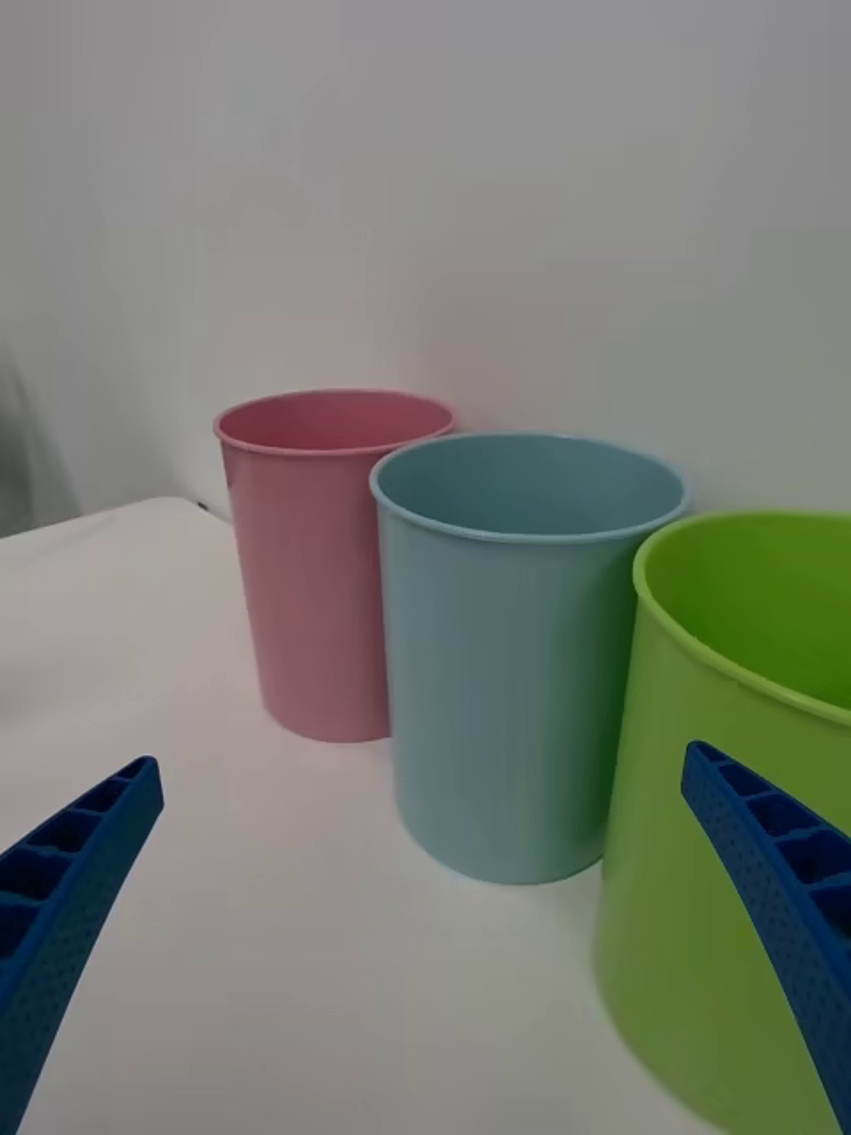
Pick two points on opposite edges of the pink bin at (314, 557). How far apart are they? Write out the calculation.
Real size ≈ 26.7 cm
Edge pixels: (335, 391), (335, 742)
Apparent size = 742 - 391 = 351 px
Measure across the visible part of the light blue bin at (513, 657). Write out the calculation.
Real size ≈ 26.5 cm
Edge pixels: (438, 860), (542, 435)
Apparent size = √((542 - 438)² + (860 - 435)²) = 438 px
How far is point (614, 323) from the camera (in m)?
0.40
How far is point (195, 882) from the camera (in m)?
0.40
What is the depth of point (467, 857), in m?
0.40
